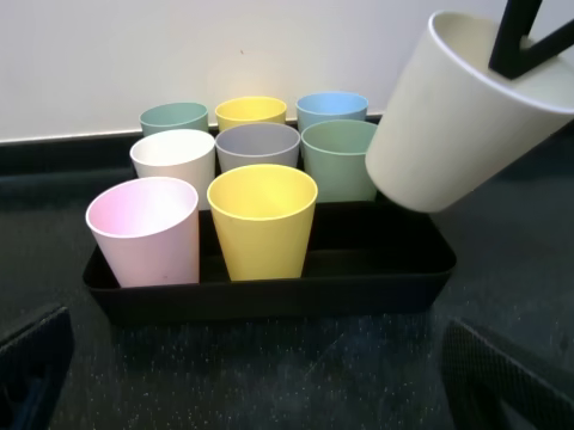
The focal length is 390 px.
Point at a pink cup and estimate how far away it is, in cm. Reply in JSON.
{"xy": [141, 219], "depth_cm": 28.6}
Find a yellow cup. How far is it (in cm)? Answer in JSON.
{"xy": [261, 195], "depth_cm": 29.7}
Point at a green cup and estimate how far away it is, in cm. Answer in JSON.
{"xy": [337, 137], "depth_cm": 35.6}
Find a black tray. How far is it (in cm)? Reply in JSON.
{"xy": [380, 260], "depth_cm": 32.1}
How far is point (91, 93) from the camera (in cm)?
46.6
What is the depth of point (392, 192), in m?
0.233
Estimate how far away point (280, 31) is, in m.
0.423
